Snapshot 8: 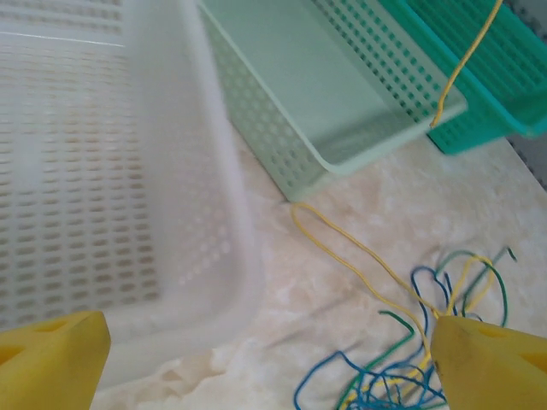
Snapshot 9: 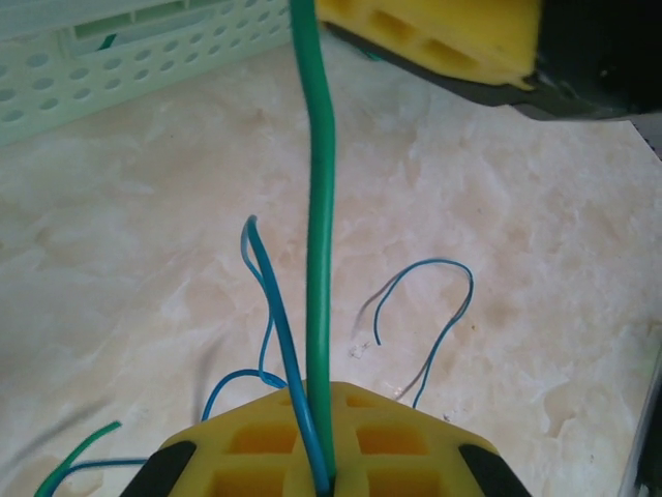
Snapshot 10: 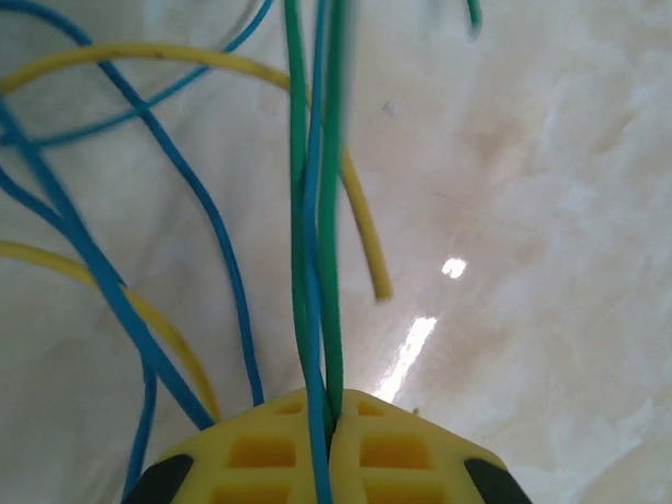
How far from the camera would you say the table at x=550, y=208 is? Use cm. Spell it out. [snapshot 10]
fourteen centimetres
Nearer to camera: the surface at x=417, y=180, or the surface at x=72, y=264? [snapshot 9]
the surface at x=72, y=264
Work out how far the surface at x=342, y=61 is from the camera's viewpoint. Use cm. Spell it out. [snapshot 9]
twenty-nine centimetres
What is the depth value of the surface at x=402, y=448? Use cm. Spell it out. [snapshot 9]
seven centimetres
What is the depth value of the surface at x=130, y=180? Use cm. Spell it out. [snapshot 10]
eleven centimetres
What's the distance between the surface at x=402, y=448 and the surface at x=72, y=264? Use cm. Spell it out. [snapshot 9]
seventeen centimetres
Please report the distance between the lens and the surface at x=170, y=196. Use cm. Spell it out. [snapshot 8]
twenty-seven centimetres
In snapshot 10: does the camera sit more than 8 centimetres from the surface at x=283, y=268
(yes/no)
yes
